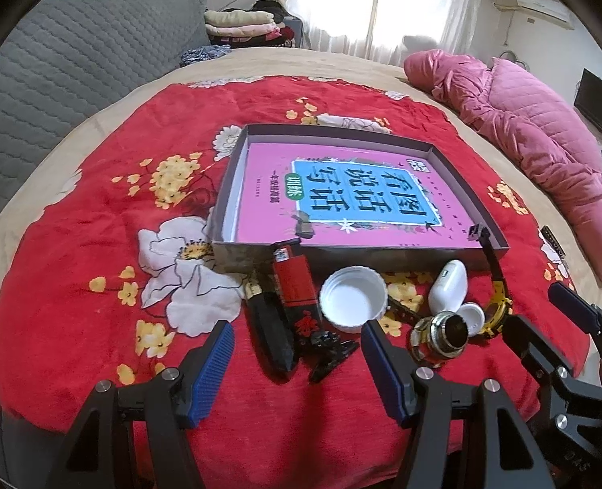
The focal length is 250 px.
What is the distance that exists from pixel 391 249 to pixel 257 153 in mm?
219

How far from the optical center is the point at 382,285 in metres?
0.177

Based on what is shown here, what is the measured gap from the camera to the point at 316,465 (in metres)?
0.107

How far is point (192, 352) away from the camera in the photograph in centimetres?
8.5

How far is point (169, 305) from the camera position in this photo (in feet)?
0.529

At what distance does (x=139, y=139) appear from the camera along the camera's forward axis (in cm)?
32.3

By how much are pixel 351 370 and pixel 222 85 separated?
68.3 cm

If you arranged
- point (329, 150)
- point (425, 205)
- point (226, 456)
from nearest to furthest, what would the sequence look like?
point (226, 456), point (425, 205), point (329, 150)

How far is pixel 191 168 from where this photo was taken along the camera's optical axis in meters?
0.287

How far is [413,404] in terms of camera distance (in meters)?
0.060

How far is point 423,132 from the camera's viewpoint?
45.7cm

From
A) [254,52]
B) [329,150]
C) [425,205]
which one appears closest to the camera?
[425,205]

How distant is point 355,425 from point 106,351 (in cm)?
19.4

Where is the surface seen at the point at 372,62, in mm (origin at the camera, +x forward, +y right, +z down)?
(1241, 468, -1203)

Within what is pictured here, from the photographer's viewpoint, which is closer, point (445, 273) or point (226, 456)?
point (226, 456)

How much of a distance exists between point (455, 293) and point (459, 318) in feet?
0.143

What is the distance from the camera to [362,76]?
0.813 meters

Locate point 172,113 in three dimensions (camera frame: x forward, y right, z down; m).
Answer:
(0.406, -0.262, -0.275)

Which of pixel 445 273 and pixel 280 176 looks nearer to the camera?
pixel 445 273

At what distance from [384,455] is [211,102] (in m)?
0.606

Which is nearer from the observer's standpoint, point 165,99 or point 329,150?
point 329,150

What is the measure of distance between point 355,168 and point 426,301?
18.9 centimetres

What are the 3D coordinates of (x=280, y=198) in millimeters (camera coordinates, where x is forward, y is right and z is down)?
(253, -21, -48)
